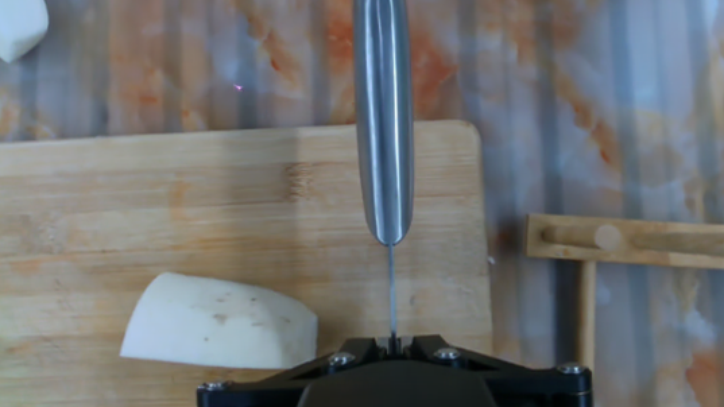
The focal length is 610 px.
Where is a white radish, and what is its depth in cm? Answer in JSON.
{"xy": [220, 322], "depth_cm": 27.0}
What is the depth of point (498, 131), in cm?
32.2
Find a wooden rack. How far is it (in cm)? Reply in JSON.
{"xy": [678, 243], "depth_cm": 29.8}
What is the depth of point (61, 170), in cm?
31.2
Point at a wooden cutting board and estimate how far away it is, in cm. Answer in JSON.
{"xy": [126, 205], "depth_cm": 30.9}
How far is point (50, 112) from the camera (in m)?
0.333
